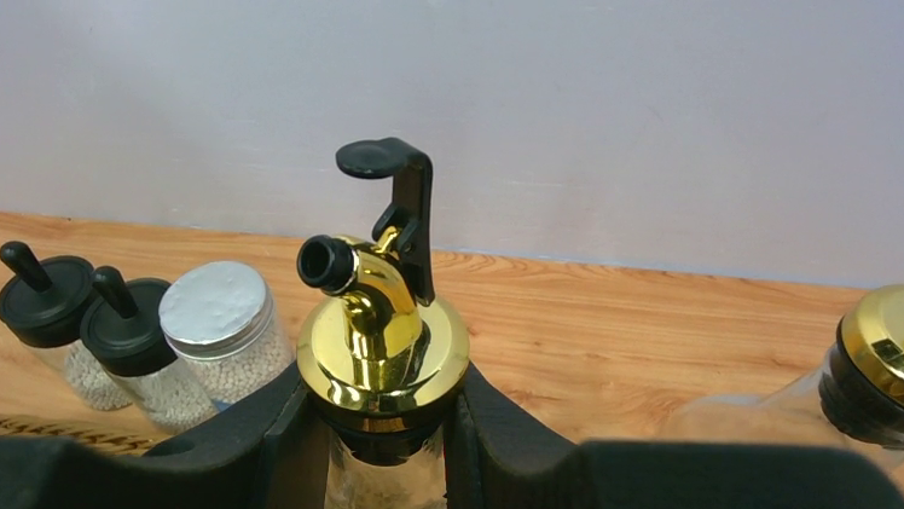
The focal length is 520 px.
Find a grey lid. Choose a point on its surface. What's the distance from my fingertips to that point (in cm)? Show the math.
Where the fingertips would meet: pixel (386, 355), depth ≈ 14.9 cm
Grey lid: pixel (218, 302), depth ≈ 27.1 cm
Ahead = object depth - fingertip depth = 27.1 - 14.9 = 12.2 cm
Right of the fingertips ≈ -9.3 cm
Down from the fingertips ≈ -1.1 cm
Distance = √(ahead² + right² + down²) = √(12.2² + (-9.3)² + (-1.1)²) = 15.4 cm
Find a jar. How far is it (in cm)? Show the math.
Position in the image: (225, 333)
Edges: (181, 357), (272, 298)
Apparent size = √((272 - 181)² + (357 - 298)²) = 108 px
Real size ≈ 5.5 cm
Distance from the camera = focal length × real size / apparent size = 520 × 5.5 / 108 = 26.5 cm
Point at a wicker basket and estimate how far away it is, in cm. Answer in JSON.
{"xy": [119, 441], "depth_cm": 32.1}
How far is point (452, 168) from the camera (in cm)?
42.6
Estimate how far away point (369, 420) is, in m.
0.10
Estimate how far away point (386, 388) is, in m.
0.10
